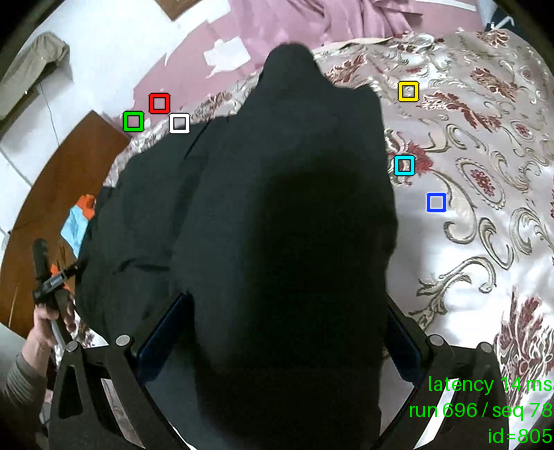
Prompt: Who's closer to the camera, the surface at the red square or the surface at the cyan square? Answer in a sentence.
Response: It looks like the surface at the cyan square is nearer.

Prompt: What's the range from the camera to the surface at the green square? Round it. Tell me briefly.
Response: Around 1.04 m.

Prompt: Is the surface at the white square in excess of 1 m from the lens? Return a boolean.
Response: False

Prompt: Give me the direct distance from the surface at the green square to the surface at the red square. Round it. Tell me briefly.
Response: 0.31 m

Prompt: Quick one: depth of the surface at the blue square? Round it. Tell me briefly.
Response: Roughly 0.14 m.

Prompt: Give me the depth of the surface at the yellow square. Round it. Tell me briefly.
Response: Roughly 0.30 m from the viewpoint.

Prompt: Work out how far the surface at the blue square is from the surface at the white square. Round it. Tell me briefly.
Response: About 0.82 m.

